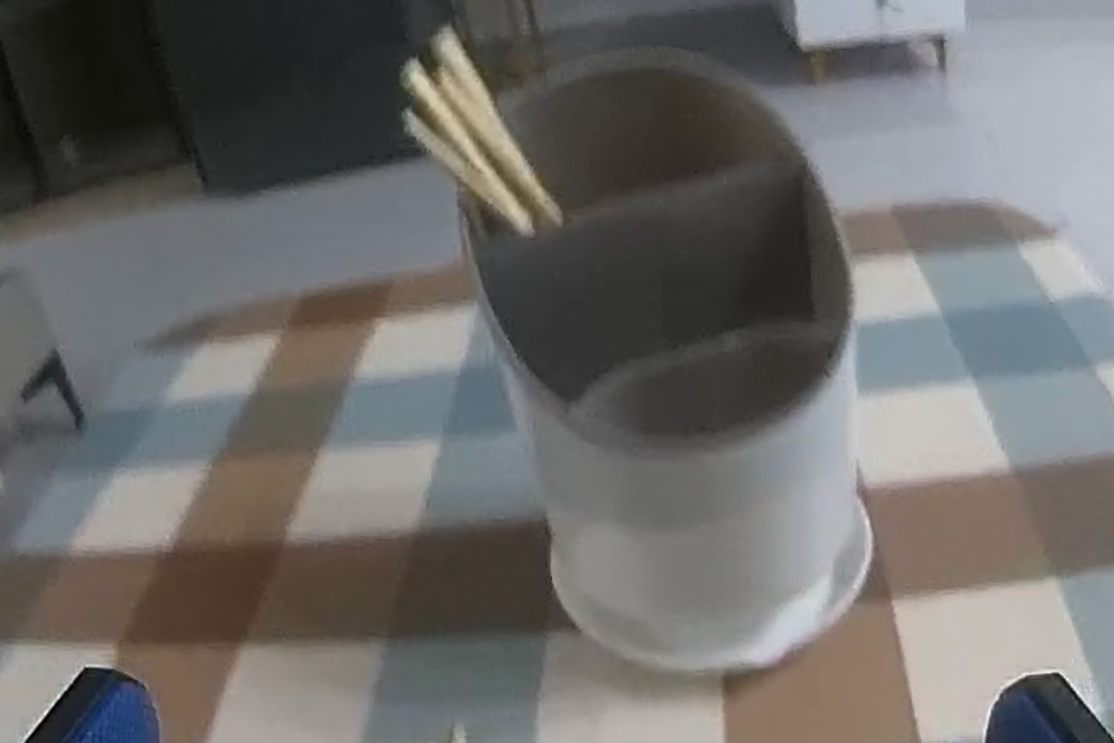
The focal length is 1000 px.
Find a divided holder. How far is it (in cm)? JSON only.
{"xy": [684, 382], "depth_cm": 28.2}
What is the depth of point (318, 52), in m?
1.680
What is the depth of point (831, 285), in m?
0.293
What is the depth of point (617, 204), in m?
0.293
